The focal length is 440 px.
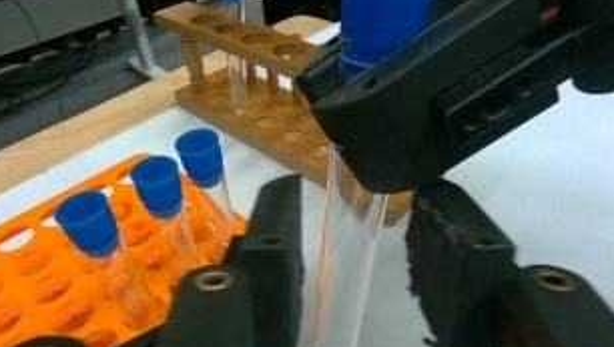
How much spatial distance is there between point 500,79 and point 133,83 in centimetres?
188.3

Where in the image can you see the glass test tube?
(348, 247)

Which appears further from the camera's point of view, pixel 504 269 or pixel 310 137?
pixel 310 137

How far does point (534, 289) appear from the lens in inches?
2.54

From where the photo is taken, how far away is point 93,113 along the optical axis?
448 mm

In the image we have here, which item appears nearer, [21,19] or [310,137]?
[310,137]

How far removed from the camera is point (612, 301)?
0.757ft

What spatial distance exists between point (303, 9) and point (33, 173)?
48.05 inches

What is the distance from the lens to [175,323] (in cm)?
6.0

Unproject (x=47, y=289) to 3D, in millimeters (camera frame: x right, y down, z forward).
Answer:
(-120, 54, 201)

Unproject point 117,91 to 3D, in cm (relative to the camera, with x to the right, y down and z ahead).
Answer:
(-74.0, -31.9, 173.6)

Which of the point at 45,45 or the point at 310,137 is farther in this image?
the point at 45,45

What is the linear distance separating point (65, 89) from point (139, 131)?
162.7 centimetres

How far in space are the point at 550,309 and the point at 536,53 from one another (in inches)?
1.69

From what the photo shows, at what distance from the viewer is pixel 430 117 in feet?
0.260

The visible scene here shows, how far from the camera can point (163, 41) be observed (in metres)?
2.107

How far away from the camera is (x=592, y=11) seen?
68 millimetres

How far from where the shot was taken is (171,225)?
166 mm
